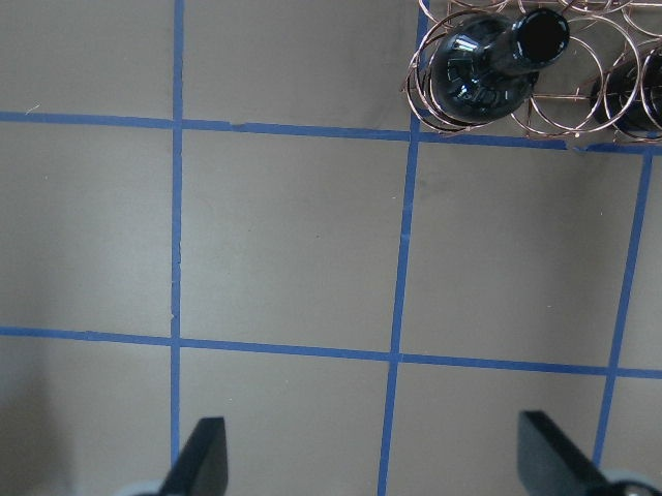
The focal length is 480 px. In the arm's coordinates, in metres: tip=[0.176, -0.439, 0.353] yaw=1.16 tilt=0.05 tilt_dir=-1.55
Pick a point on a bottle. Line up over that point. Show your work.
Bottle: pixel (486, 62)
Going straight down, the gripper lands at: (361, 263)
Gap right in the image ≈ 0.073 m
Gap up in the image ≈ 0.153 m
Image right, in the arm's axes = (cos(yaw), sin(yaw)) = (cos(1.16), sin(1.16)) = (0.399, 0.917)
Image up, in the arm's axes = (-sin(yaw), cos(yaw)) = (-0.917, 0.399)
Move = gap right × image right + gap up × image up = 0.073 × (0.399, 0.917) + 0.153 × (-0.917, 0.399) = (-0.111, 0.128) m
New position = tip + move = (0.176, -0.439) + (-0.111, 0.128) = (0.065, -0.311) m
Distance to move = √((-0.111)² + 0.128²) = 0.169 m
Already lined up (within 0.02 m)? 0.169 ≥ 0.02, so no
